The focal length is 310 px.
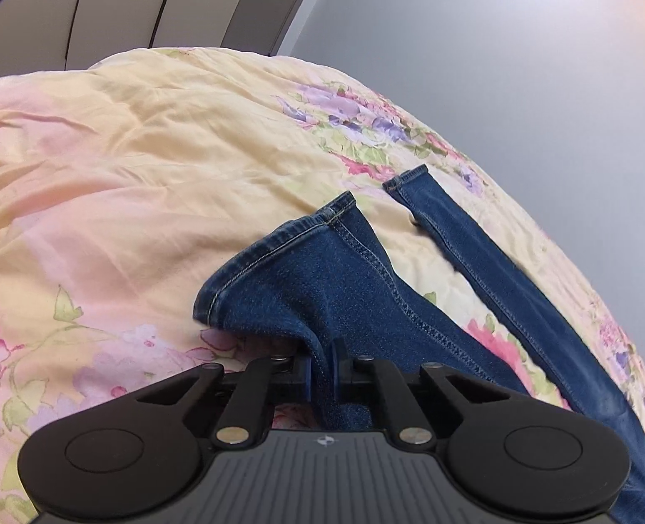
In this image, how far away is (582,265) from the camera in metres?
1.43

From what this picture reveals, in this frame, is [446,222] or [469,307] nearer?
[469,307]

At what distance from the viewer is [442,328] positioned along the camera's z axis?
228 mm

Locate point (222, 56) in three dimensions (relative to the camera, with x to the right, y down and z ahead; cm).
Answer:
(-14.8, -30.8, 37.2)

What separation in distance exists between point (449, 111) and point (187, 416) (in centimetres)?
210.9

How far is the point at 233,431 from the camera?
2.35 inches

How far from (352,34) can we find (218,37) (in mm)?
1166

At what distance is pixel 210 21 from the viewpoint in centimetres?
111.8

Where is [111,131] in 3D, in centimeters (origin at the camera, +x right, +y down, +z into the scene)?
(-18.6, -11.7, 21.0)

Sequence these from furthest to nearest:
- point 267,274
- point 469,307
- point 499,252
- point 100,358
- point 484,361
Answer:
point 499,252 > point 469,307 > point 484,361 > point 267,274 > point 100,358

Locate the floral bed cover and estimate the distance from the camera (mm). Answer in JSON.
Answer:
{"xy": [136, 180], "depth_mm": 195}

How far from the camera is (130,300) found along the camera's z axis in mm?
145

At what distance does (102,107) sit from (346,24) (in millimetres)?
2434

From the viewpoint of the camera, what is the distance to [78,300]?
0.13 m

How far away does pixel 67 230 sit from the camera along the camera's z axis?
14.6 centimetres

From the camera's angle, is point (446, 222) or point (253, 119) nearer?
point (253, 119)

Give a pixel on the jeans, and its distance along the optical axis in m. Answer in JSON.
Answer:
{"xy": [340, 285], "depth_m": 0.199}

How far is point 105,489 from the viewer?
0.03 metres

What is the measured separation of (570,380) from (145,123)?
1.778ft
